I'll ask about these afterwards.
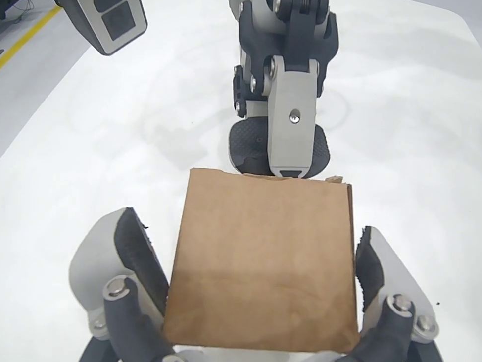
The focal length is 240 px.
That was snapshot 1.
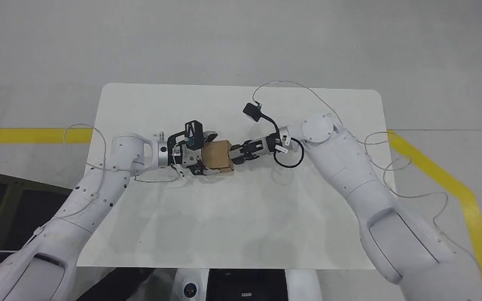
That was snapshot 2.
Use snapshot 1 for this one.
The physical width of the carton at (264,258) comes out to eight centimetres.
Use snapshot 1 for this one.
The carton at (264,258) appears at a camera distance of ten centimetres.
